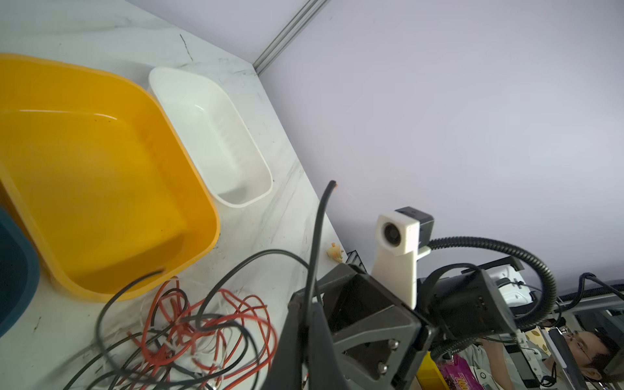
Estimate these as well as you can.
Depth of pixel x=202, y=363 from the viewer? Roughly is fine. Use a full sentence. The distance between the lens and pixel x=202, y=363 is 28 centimetres.
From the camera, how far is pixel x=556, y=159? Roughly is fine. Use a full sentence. From where the picture was taken, pixel x=556, y=159 is about 52 centimetres away.
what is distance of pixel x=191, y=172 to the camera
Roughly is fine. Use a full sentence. Along the camera's viewing axis, pixel x=191, y=172 is 31 centimetres out.
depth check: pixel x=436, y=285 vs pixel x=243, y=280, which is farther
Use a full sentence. Seen from the camera, of pixel x=436, y=285 and pixel x=243, y=280 the further one is pixel x=243, y=280.
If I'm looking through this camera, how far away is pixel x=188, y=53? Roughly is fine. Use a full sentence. The z-distance from the camera to pixel x=188, y=53 is 52 centimetres.
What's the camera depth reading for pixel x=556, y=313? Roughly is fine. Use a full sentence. The picture puts pixel x=556, y=313 at a depth of 55 centimetres.
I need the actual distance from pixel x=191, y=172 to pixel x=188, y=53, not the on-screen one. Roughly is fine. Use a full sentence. As the crow flies, pixel x=191, y=172 to pixel x=188, y=53 is 37 centimetres.
